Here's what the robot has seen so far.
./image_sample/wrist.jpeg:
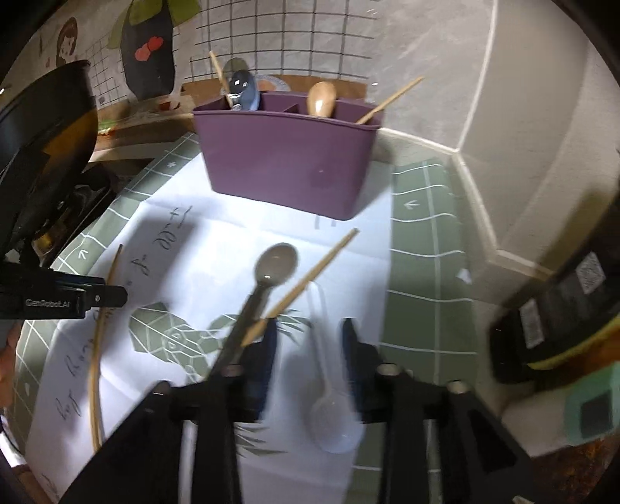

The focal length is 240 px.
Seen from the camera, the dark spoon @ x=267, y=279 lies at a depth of 7.7 inches.
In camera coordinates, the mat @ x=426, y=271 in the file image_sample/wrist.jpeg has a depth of 7.9 inches.
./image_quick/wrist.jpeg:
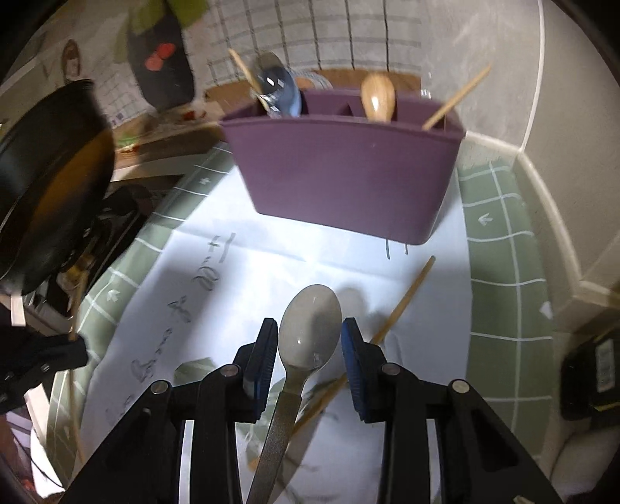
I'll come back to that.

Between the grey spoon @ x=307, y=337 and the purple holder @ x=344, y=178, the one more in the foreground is the grey spoon.
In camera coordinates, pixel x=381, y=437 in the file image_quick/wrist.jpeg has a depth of 4.4 inches.
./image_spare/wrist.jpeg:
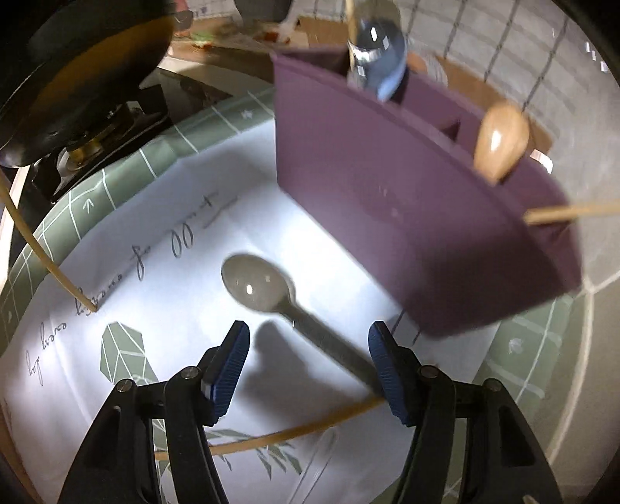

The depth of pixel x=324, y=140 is 4.1 inches.
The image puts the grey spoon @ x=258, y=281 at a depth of 5.3 inches.
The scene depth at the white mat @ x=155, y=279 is 5.4 inches.
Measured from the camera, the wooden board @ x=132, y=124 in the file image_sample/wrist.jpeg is 13.8 inches away.
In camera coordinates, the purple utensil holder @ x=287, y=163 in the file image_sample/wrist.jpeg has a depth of 8.1 inches.
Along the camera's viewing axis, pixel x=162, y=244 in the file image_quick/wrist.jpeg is 9.0 inches out.
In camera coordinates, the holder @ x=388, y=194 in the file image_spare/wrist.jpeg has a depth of 3.8 inches.
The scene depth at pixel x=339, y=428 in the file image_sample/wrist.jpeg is 5.0 inches.
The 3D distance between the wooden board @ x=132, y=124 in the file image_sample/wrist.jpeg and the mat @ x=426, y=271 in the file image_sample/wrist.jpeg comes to 23.9 inches.
